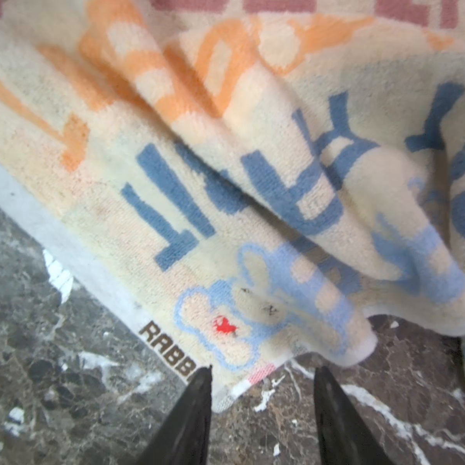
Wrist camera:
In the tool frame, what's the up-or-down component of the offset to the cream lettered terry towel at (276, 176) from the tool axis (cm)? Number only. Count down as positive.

-6.0

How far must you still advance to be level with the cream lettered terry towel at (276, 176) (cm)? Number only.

3.8

